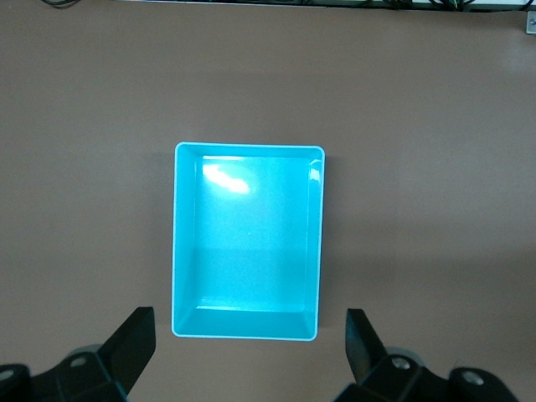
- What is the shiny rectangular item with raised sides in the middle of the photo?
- It is an empty plastic tray.
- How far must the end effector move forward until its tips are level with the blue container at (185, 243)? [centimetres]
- 41.4 centimeters.
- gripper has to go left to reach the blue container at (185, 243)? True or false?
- True.
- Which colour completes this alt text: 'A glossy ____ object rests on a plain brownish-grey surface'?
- Blue
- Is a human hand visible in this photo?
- No, none is visible.
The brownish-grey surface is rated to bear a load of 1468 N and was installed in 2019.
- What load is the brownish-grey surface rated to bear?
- It is rated to bear a load of 1468 N.
